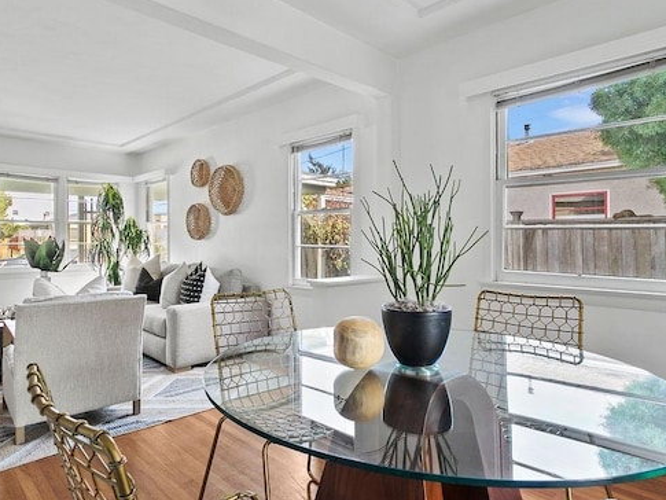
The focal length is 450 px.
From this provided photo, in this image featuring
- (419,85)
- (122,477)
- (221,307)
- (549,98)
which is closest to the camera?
(122,477)

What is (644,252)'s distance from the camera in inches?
96.0

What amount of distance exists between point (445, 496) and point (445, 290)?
6.34 ft

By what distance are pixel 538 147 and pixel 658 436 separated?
2086mm

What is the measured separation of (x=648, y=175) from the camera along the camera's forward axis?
2401 mm

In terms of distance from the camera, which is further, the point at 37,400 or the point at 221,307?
the point at 221,307

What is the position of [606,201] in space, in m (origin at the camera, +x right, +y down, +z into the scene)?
(1.46, -0.26, 2.55)

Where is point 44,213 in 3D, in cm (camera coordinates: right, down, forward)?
(-396, -50, 579)

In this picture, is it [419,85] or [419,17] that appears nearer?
[419,17]

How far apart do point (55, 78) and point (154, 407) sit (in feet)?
9.33

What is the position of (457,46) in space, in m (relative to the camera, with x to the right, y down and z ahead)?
(0.82, -1.35, 3.03)

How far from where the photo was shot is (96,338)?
2499 mm

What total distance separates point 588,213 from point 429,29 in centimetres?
148

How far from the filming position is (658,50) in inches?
90.8

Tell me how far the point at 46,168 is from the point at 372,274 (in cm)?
484

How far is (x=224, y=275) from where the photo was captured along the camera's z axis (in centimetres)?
457

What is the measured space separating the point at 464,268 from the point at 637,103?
4.18 feet

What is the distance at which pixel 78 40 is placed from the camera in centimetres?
292

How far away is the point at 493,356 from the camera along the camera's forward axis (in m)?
1.69

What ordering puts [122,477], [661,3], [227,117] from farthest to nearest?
1. [227,117]
2. [661,3]
3. [122,477]

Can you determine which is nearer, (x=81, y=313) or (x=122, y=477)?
(x=122, y=477)

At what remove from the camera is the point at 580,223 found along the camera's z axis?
263cm

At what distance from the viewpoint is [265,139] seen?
454 cm
